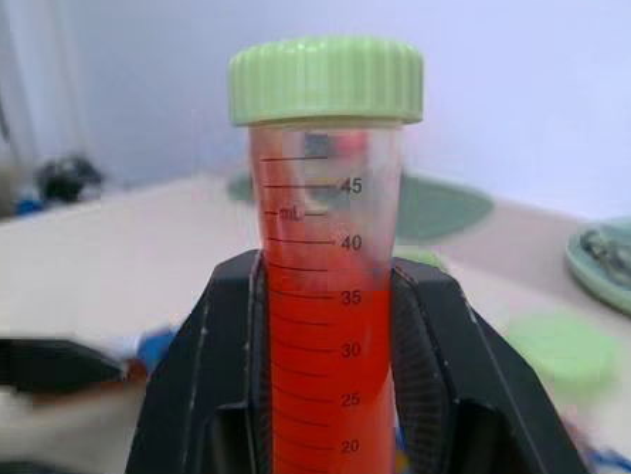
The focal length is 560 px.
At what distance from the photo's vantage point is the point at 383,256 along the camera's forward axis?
9.6cm

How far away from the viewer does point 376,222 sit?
0.09m

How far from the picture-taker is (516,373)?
7.0 cm

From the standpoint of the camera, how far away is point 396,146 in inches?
3.67

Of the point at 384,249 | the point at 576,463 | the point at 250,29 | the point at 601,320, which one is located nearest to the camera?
the point at 576,463

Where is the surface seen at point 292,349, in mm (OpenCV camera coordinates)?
(-4, 20, 97)

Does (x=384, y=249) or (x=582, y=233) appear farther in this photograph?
(x=582, y=233)

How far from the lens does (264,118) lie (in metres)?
0.09

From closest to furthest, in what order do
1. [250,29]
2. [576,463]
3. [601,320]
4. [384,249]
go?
[576,463]
[384,249]
[601,320]
[250,29]

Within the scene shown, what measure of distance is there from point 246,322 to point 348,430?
37mm

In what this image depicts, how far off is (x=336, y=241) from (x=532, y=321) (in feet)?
0.39

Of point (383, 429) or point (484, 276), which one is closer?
point (383, 429)

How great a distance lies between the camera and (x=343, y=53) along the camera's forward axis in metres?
0.08

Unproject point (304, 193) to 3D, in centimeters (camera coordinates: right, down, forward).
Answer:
(-0.2, -0.7, 8.9)

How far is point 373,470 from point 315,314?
3.6cm

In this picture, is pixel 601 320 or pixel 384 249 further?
pixel 601 320

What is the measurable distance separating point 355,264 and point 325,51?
0.109ft

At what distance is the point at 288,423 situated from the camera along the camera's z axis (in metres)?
0.10

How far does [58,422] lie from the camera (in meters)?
0.31

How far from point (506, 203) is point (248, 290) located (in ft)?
2.06

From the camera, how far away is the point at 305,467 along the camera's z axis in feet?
0.34

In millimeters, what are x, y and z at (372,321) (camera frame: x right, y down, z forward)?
(10, 15, 97)

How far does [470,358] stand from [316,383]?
3.4 cm
